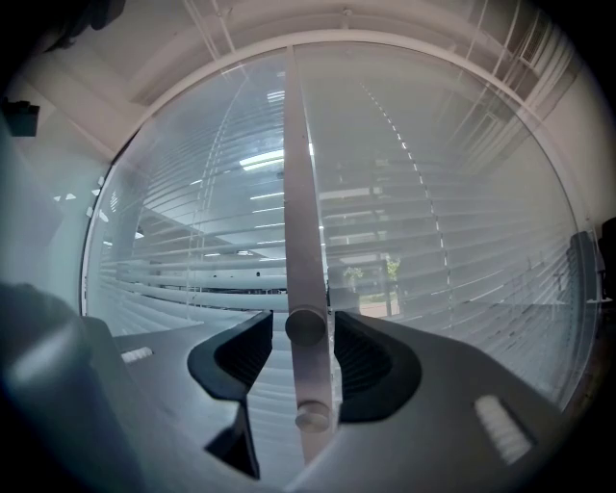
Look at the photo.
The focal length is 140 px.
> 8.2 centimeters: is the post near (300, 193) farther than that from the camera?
Yes
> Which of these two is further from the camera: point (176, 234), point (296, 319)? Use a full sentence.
From the camera's viewpoint, the farther of point (176, 234) and point (296, 319) is point (176, 234).
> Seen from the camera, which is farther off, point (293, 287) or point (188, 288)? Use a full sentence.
Comparing how far point (293, 287) and point (188, 288) are from the camera, the farther is point (188, 288).
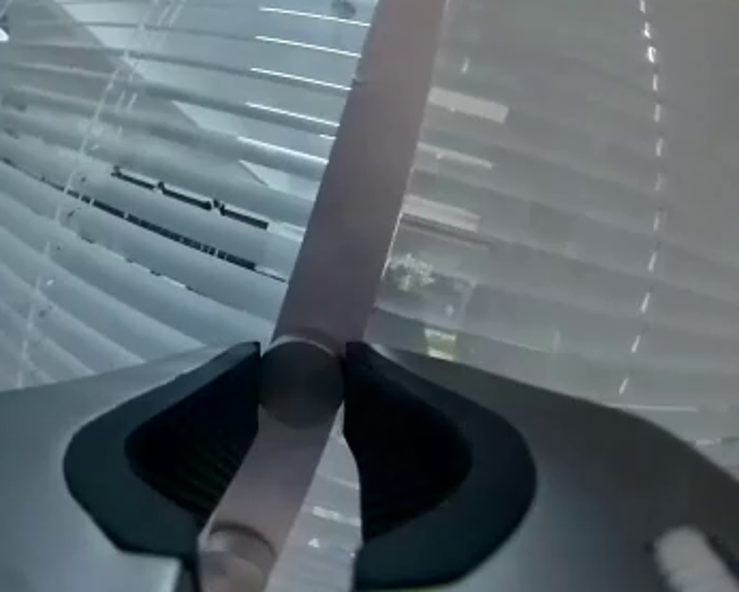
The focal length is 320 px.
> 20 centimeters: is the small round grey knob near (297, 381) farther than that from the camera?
No
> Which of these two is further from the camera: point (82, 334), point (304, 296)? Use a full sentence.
From the camera's viewpoint, the farther of point (82, 334) and point (304, 296) is point (82, 334).
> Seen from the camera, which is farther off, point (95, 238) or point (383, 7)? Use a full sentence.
Comparing how far point (95, 238) and point (383, 7) are from the camera, the farther is point (95, 238).
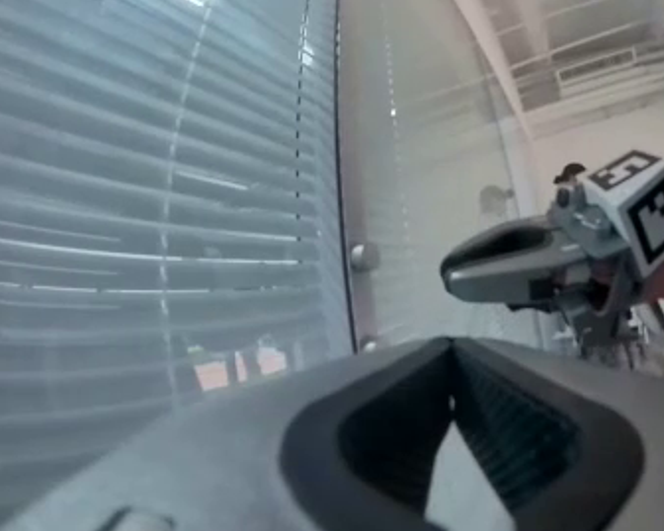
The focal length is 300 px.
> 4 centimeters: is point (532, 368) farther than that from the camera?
Yes
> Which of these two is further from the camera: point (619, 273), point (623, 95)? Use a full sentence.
From the camera's viewpoint, the farther of point (619, 273) and point (623, 95) is point (623, 95).
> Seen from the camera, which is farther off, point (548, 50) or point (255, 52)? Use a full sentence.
Comparing how far point (548, 50) and point (255, 52) are from the camera, the farther is point (548, 50).
